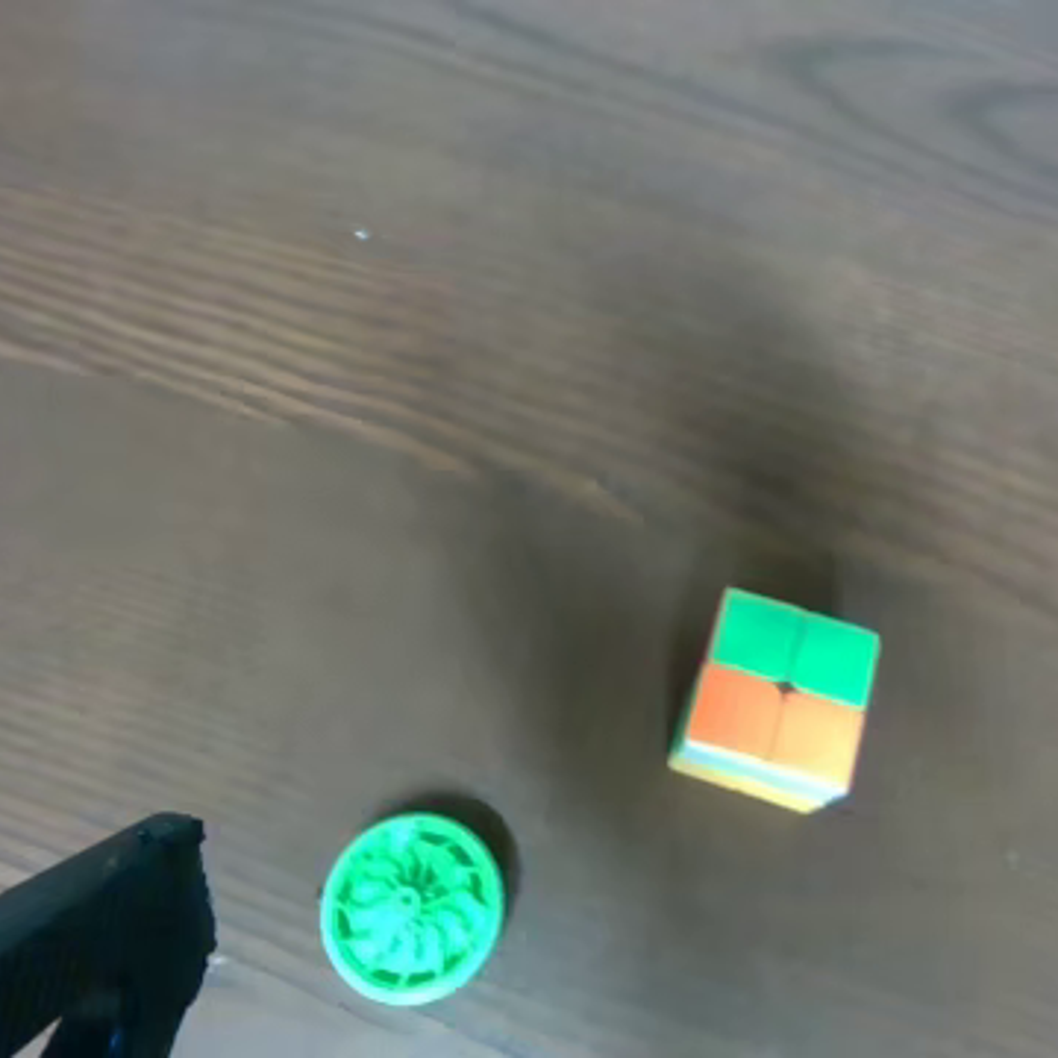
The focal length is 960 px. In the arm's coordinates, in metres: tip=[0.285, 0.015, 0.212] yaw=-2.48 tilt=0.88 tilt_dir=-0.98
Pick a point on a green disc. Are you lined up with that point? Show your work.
Green disc: at (412, 909)
Going straight down, the gripper lands at: (584, 927)
Error right in the image ≈ -0.050 m
Error up in the image ≈ 0.003 m
Image right, in the arm's axes = (cos(yaw), sin(yaw)) = (cos(-2.48), sin(-2.48)) = (-0.789, -0.614)
Image up, in the arm's axes = (-sin(yaw), cos(yaw)) = (0.614, -0.789)
Move = error right × image right + error up × image up = -0.050 × (-0.789, -0.614) + 0.003 × (0.614, -0.789) = (0.041, 0.028) m
New position = tip + move = (0.285, 0.015) + (0.041, 0.028) = (0.326, 0.043) m
Distance to move = √(0.041² + 0.028²) = 0.050 m
Lined up (within 0.02 m)? 0.050 ≥ 0.02, so no
